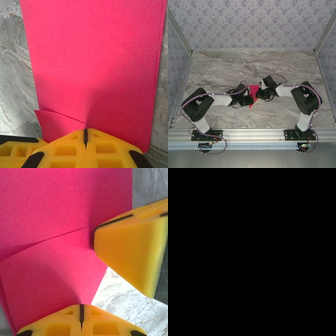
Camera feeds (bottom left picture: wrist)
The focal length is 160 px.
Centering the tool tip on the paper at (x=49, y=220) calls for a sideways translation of 0.015 m left.
